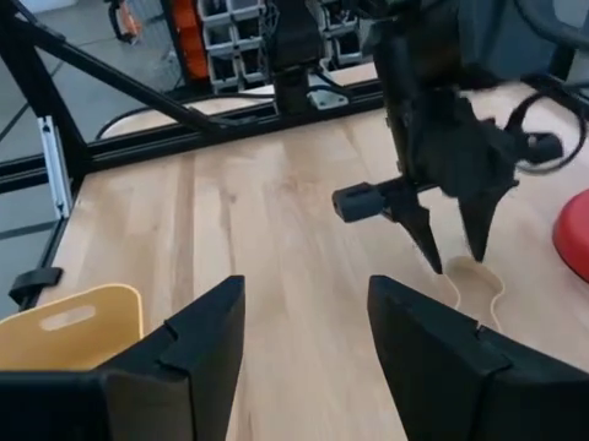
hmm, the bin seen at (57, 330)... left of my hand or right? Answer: left
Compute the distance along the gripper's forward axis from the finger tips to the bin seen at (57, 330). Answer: roughly 189 millimeters
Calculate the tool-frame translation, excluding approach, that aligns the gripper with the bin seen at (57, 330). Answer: left by 192 millimeters, down by 150 millimeters
